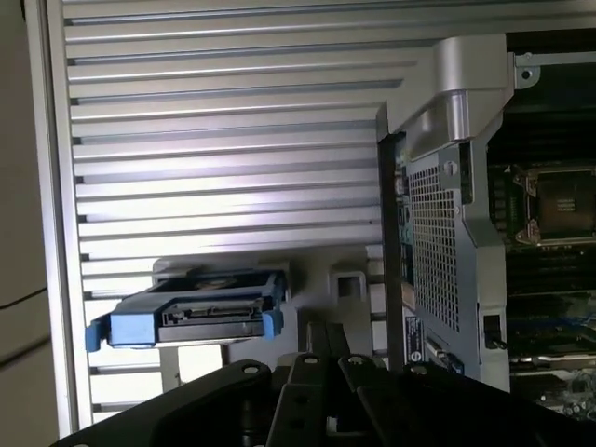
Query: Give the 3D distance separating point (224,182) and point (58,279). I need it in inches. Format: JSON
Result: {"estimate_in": 7.9}
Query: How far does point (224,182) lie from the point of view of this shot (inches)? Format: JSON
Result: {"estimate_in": 14.7}
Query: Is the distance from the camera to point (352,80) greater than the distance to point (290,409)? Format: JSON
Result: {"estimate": true}
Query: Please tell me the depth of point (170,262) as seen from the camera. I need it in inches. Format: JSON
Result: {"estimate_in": 14.7}
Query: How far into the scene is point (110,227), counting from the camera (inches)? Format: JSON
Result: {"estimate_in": 14.8}
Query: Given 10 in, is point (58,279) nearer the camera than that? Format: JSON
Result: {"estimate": false}
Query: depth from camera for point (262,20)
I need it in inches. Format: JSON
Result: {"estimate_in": 14.5}
